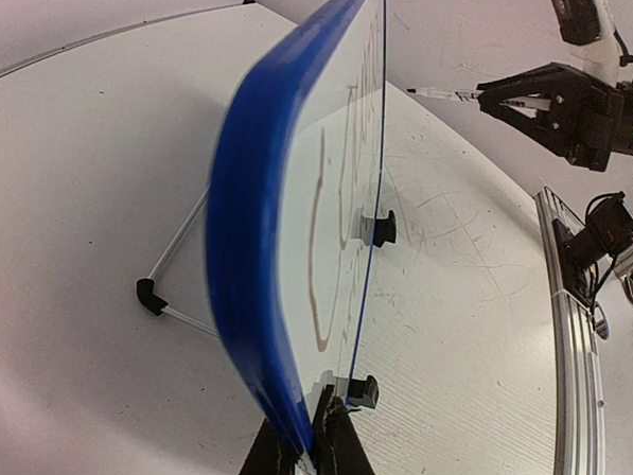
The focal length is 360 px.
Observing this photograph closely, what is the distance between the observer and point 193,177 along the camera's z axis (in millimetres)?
289

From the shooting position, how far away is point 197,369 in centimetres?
20.2

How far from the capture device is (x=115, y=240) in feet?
0.734

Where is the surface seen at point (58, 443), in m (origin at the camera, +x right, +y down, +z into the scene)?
(-0.137, 0.112, 0.137)

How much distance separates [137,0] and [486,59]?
59.8cm

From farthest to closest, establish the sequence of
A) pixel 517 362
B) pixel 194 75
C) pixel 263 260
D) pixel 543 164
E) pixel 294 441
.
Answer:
pixel 543 164 → pixel 194 75 → pixel 517 362 → pixel 294 441 → pixel 263 260

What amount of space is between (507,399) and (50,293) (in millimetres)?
391

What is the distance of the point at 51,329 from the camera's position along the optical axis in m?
0.170

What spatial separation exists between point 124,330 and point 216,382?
0.065 m

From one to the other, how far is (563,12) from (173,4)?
0.546 meters

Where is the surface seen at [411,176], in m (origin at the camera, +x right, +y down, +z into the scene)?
(0.123, -0.078, 0.450)

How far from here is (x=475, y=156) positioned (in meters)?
0.611

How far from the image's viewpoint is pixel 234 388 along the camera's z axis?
205 mm

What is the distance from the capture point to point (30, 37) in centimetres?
28.0

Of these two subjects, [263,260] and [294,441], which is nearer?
[263,260]

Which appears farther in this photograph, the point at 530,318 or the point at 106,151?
the point at 530,318

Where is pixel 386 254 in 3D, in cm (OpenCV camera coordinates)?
(6.6, 1.7, 33.9)

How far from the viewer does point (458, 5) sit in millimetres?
527

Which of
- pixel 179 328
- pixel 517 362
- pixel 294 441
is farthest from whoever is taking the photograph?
pixel 517 362

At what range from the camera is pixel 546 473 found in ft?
0.854

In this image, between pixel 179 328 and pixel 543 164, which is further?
pixel 543 164

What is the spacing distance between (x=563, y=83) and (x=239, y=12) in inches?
22.12

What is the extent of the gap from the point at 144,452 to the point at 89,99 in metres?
0.310
